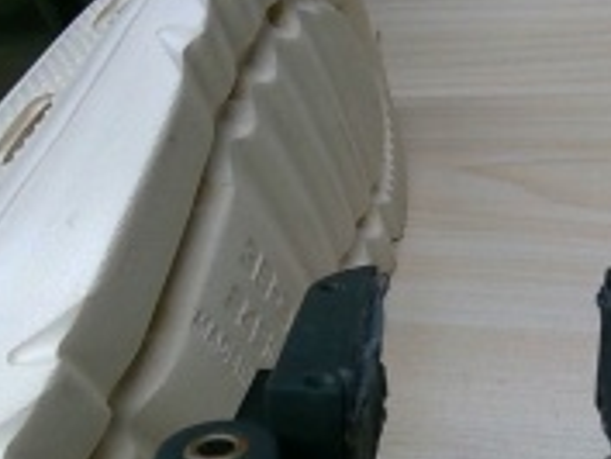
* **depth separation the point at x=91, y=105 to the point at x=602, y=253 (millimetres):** 74
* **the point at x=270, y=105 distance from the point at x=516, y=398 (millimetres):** 97
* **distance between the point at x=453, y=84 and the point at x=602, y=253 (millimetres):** 109
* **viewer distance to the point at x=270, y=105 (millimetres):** 162
